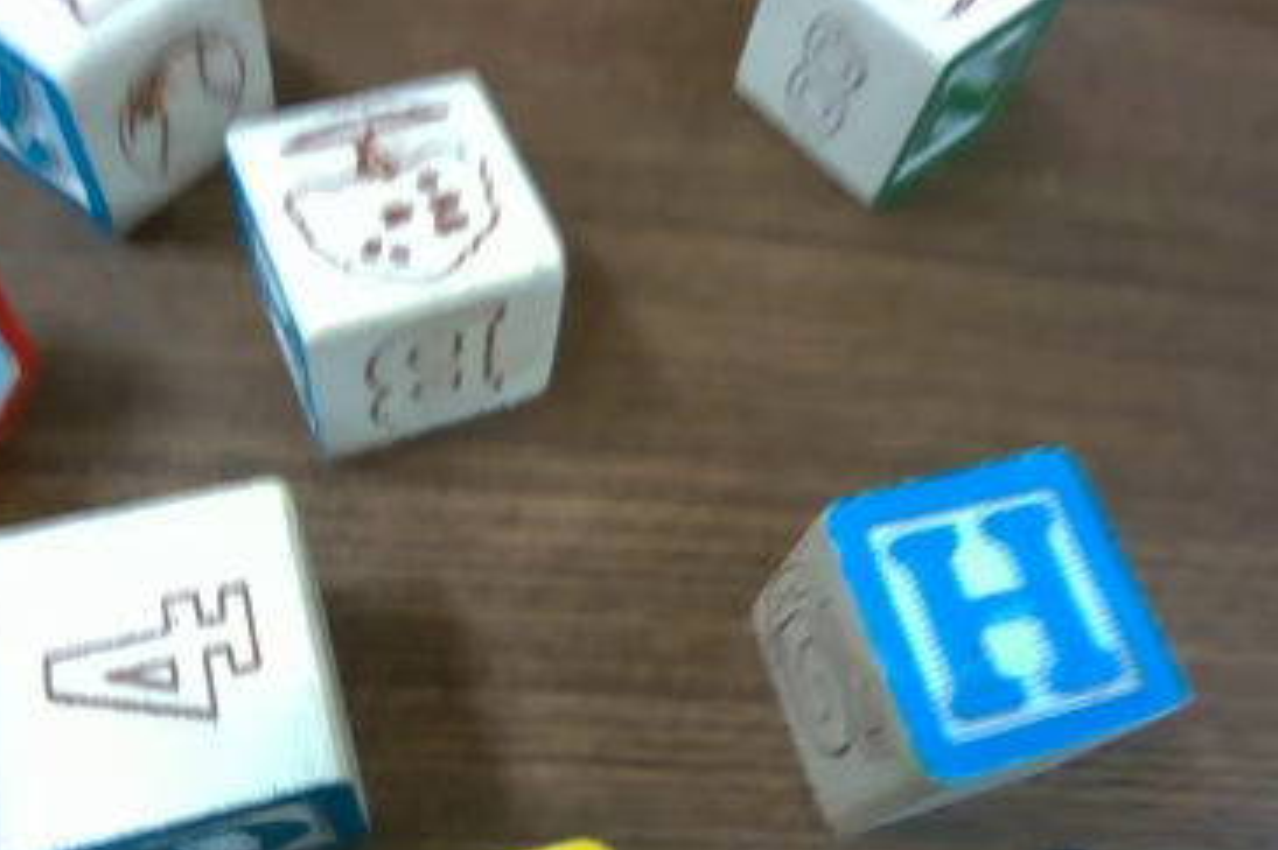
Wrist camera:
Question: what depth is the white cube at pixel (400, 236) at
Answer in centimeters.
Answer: 12.3

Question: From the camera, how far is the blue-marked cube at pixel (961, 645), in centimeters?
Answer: 11.1

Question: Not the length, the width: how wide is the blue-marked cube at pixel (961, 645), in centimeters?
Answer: 4.1

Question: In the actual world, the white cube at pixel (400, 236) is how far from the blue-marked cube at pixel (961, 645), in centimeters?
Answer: 7.2

